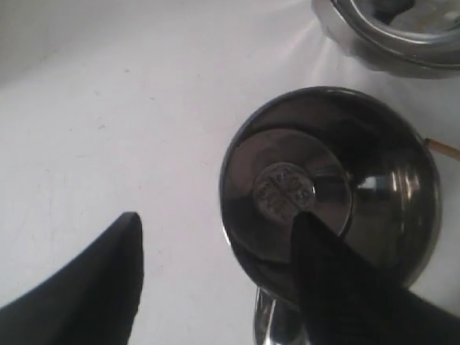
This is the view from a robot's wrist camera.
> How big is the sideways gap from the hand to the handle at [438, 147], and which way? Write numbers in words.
thirteen centimetres to the right
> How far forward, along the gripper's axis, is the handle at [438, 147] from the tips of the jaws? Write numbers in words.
eleven centimetres
